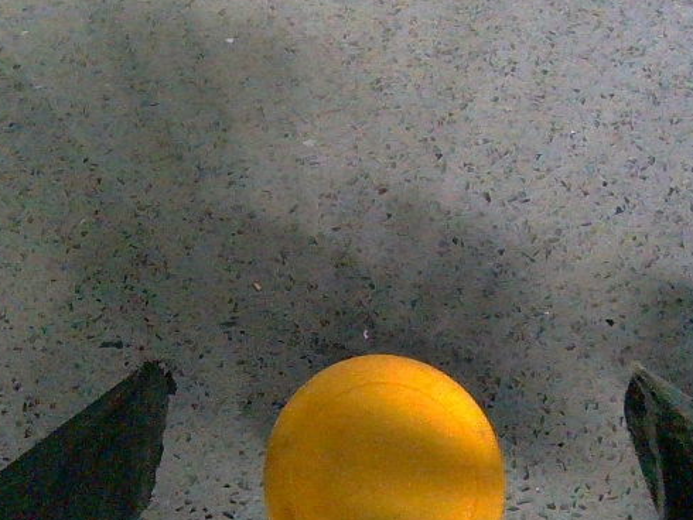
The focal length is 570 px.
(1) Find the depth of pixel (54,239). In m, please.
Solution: ~0.184 m.
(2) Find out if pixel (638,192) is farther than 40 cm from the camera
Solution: No.
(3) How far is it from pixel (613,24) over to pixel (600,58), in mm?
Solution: ~19 mm.
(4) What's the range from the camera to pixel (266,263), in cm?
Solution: ~18.0 cm.
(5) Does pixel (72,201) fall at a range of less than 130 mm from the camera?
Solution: No.
